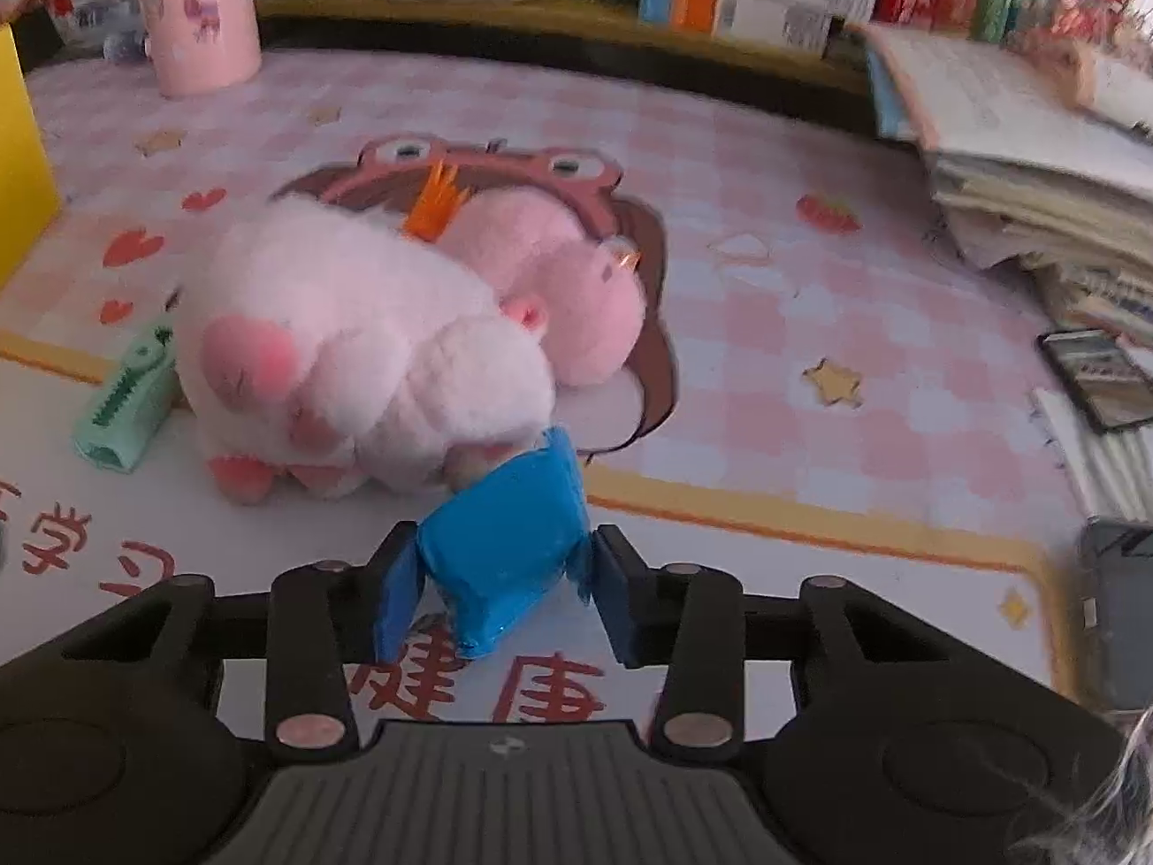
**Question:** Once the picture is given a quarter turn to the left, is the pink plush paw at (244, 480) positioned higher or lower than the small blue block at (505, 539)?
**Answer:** lower

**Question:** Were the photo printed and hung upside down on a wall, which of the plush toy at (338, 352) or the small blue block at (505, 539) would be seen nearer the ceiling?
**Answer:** the small blue block

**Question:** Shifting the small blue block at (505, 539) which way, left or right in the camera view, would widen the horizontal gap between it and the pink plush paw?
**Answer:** right

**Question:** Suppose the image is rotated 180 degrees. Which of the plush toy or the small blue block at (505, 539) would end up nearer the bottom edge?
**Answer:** the plush toy

